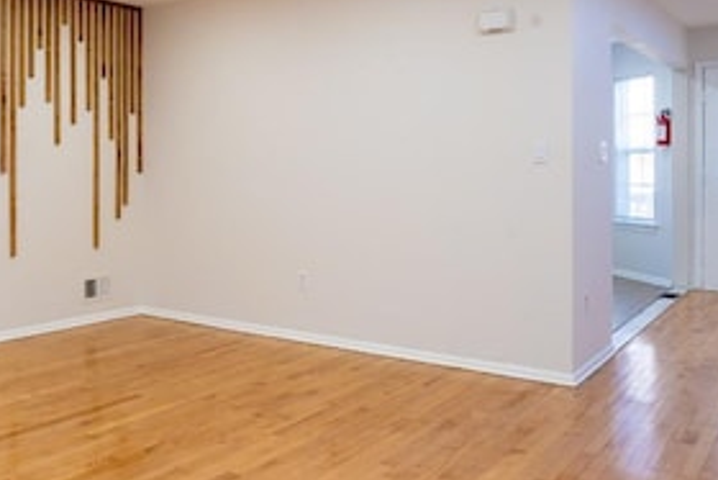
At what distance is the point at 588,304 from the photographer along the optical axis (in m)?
5.27

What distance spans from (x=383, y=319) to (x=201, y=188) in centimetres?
192

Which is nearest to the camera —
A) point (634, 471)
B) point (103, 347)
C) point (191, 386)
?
point (634, 471)

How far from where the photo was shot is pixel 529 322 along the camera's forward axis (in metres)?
5.09

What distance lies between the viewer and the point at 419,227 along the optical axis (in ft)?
17.7

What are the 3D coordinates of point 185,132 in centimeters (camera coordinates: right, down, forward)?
(-149, -92, 640)

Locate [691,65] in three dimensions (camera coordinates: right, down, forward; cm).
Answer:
(332, -187, 895)

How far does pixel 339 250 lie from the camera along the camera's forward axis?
573cm

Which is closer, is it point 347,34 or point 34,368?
point 34,368

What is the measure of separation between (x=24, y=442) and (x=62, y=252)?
2756 mm

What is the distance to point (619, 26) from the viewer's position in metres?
5.97

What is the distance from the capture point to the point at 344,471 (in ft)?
11.3

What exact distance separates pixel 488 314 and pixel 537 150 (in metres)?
1.06

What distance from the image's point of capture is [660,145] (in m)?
8.99

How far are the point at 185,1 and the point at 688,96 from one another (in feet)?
18.0

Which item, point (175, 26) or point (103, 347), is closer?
point (103, 347)

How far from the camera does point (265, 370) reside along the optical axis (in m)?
5.02

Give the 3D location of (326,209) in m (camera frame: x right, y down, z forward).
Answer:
(-0.27, -0.24, 5.77)

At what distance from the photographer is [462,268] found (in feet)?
17.3

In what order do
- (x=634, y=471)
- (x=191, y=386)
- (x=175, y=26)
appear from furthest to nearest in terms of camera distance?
(x=175, y=26) → (x=191, y=386) → (x=634, y=471)

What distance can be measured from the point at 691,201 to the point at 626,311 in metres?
2.08

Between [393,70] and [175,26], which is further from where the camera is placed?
[175,26]

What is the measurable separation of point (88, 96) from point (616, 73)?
6099 millimetres
